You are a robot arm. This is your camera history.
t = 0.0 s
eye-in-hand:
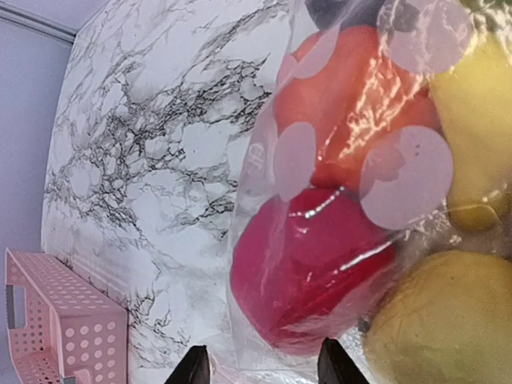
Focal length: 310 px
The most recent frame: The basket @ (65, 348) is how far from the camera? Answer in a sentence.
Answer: The distance between the lens and the basket @ (65, 348) is 8.5 inches.
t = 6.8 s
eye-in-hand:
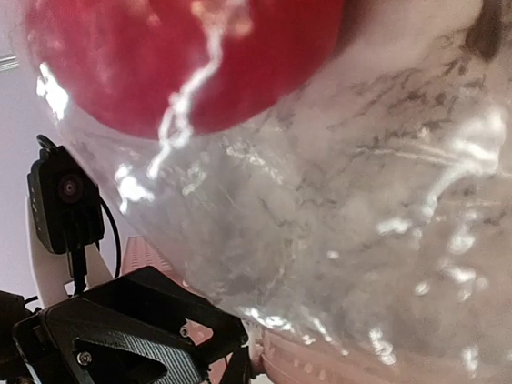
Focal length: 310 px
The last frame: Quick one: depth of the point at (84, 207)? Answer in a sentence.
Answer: The distance between the camera and the point at (84, 207) comes out to 5.7 inches.
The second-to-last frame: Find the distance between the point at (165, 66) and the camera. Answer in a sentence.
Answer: The estimated depth of the point at (165, 66) from the camera is 12.0 inches.
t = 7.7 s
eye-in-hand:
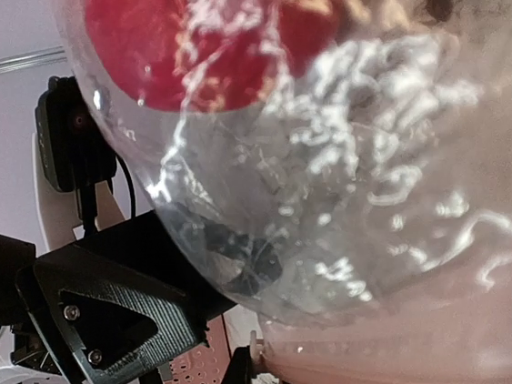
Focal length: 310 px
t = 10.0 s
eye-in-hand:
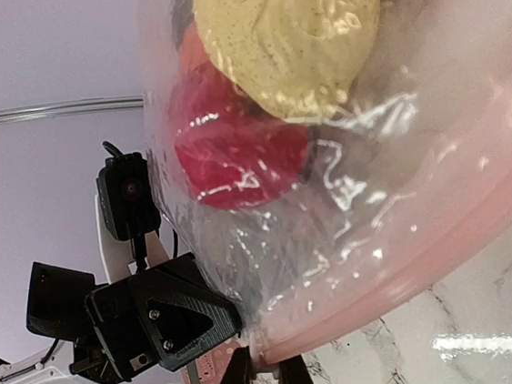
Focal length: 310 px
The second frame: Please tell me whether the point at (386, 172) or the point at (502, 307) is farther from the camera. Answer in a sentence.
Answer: Of the point at (386, 172) and the point at (502, 307), the more remote from the camera is the point at (386, 172).
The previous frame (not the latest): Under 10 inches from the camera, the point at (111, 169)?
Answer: yes
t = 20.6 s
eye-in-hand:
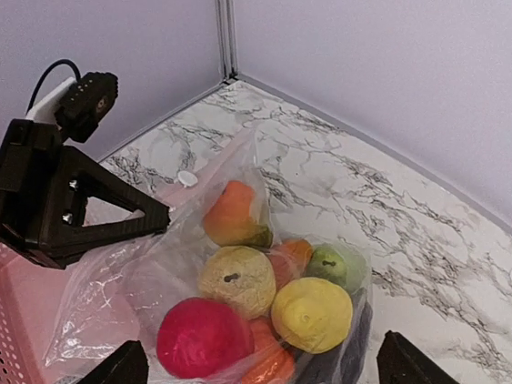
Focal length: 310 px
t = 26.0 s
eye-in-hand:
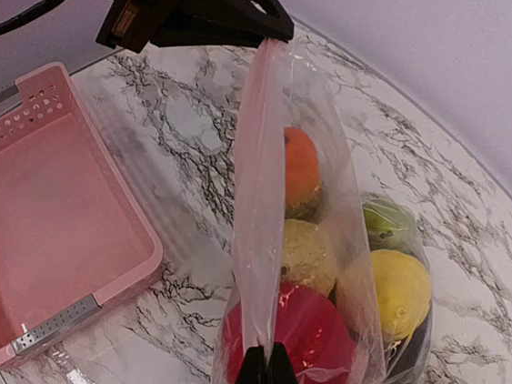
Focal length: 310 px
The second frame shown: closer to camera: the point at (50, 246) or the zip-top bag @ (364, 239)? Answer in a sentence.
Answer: Comparing the point at (50, 246) and the zip-top bag @ (364, 239), the smaller distance from the camera belongs to the zip-top bag @ (364, 239).
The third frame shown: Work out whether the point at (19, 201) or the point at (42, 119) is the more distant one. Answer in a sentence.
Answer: From the camera's viewpoint, the farther of the point at (19, 201) and the point at (42, 119) is the point at (19, 201).
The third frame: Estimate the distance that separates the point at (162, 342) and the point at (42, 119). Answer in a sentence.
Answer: The point at (42, 119) lies at a distance from the point at (162, 342) of about 4.4 inches.
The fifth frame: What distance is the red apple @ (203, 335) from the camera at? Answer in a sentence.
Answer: From where the picture was taken, the red apple @ (203, 335) is about 7.6 inches away.
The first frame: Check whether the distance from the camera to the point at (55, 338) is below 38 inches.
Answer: yes
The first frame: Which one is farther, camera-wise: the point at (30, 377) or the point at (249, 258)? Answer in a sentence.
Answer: Between the point at (249, 258) and the point at (30, 377), the one that lies farther from the camera is the point at (30, 377).
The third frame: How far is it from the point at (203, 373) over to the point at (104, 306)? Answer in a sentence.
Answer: The Euclidean distance from the point at (203, 373) to the point at (104, 306) measures 10.0 inches.
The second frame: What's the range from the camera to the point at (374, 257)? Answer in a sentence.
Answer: The distance between the camera and the point at (374, 257) comes out to 2.9 inches.
